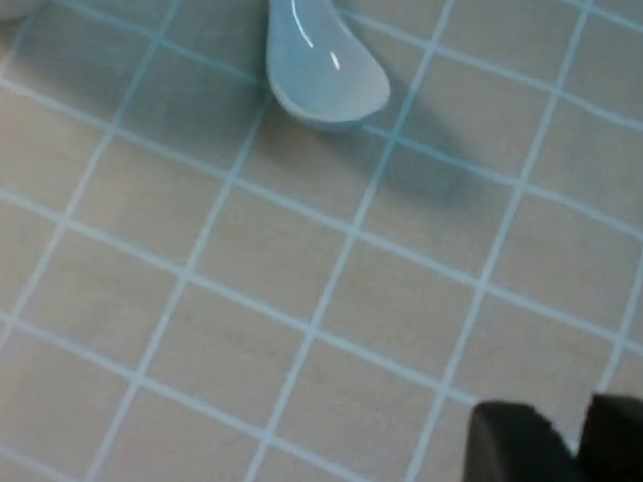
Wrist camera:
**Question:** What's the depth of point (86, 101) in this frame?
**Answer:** 32.9 centimetres or so.

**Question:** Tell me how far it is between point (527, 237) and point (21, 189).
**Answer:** My estimate is 18.2 centimetres.

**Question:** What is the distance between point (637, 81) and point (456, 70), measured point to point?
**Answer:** ~6.7 centimetres

